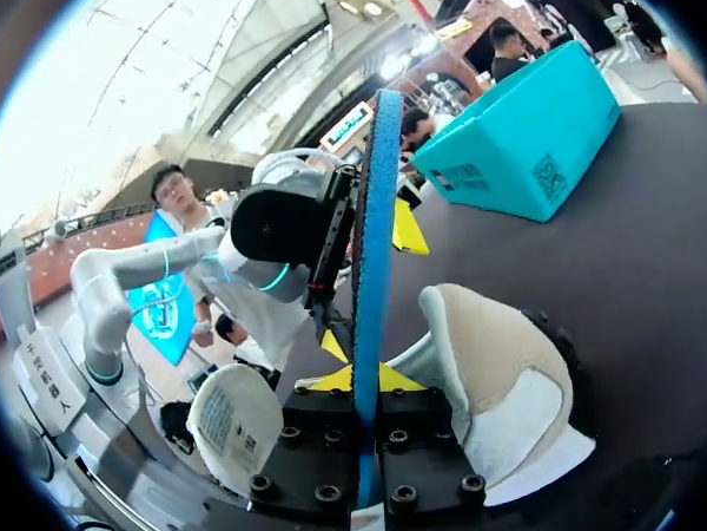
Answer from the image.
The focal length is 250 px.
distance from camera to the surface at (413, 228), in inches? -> It's 5.4in away.
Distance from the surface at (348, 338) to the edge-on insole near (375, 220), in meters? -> That's roughly 0.127m.
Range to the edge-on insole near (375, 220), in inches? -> Estimated at 2.5in.
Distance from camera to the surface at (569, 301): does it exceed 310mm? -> no
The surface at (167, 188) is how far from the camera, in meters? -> 0.811m or so.
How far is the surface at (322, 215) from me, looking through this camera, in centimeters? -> Roughly 21.1cm from the viewpoint.
